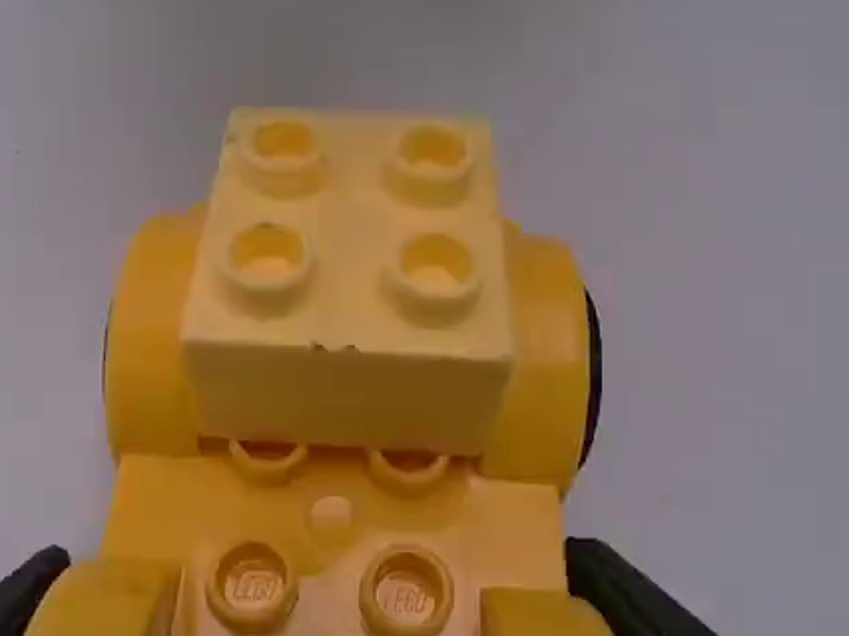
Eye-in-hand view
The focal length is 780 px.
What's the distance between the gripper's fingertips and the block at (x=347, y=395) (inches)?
1.2 inches

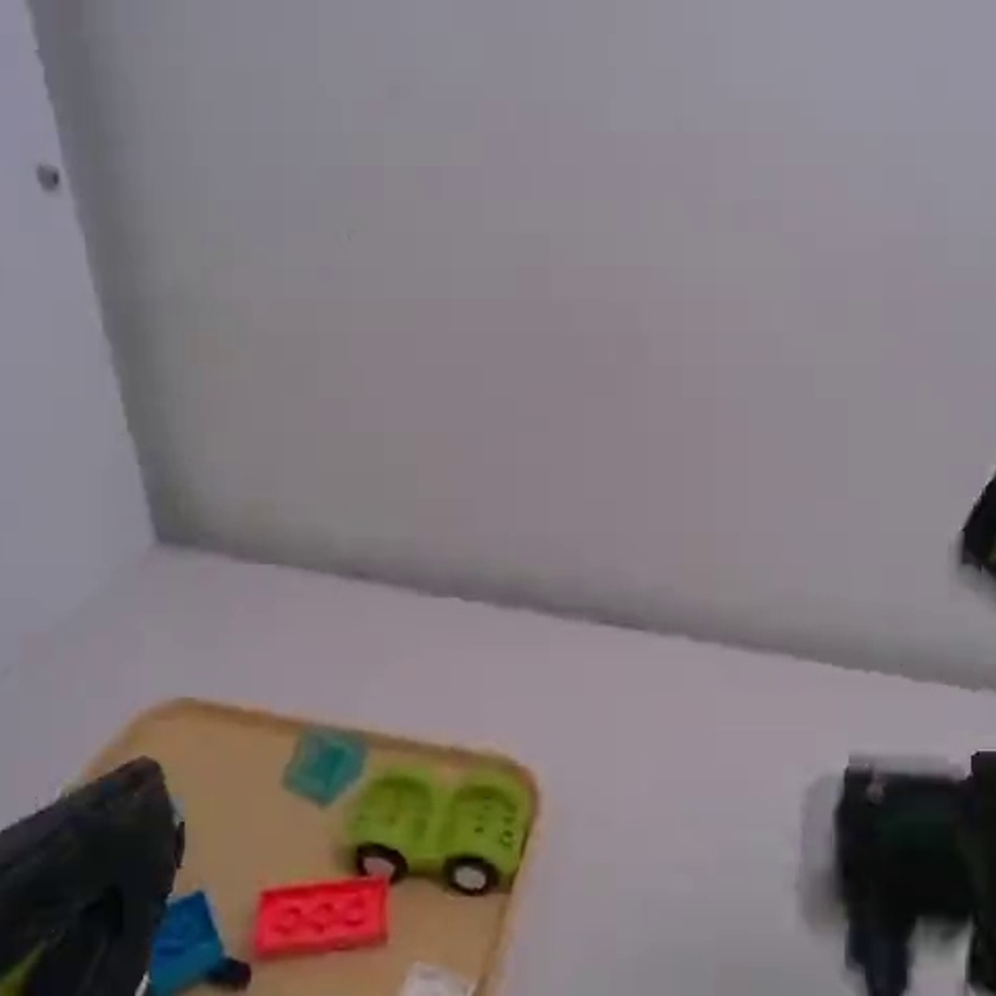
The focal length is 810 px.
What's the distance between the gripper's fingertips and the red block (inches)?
14.6 inches

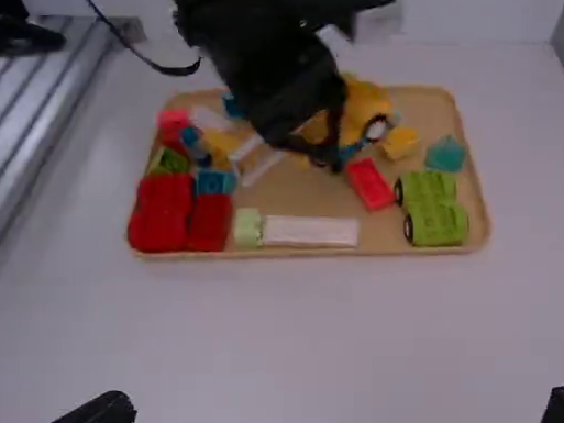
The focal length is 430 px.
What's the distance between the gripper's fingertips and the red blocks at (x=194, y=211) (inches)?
15.2 inches

